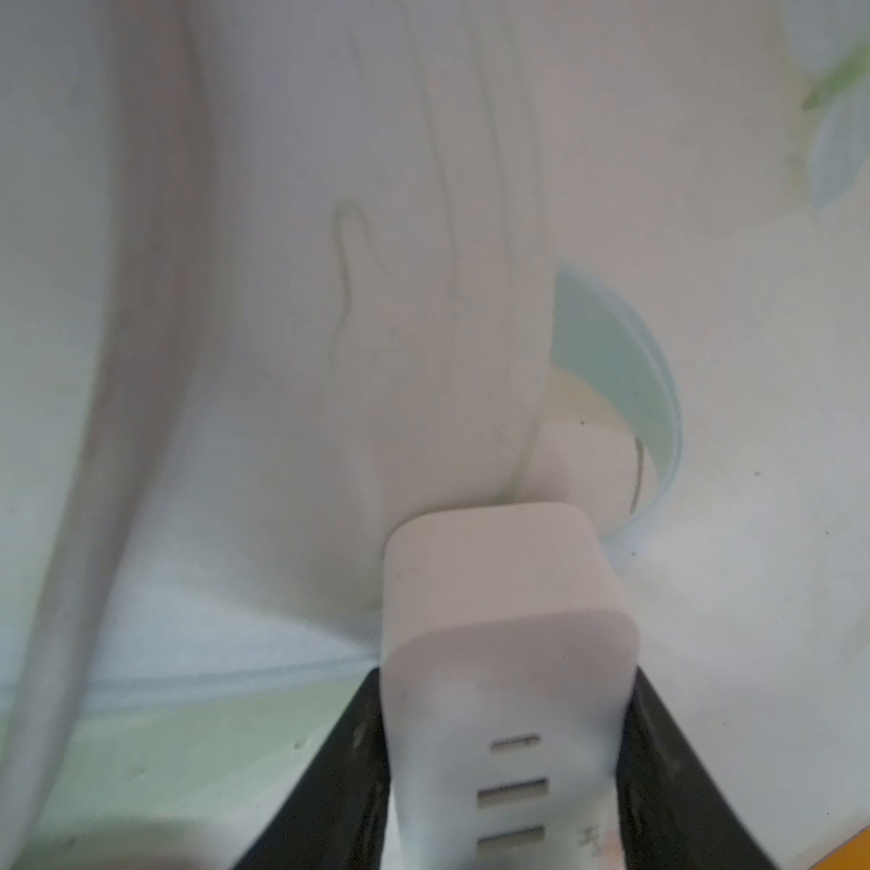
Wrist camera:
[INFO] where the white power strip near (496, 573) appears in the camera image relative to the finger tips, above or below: above
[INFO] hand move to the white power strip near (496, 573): 0.002m left; 0.034m up; 0.005m back
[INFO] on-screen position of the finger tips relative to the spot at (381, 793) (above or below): above
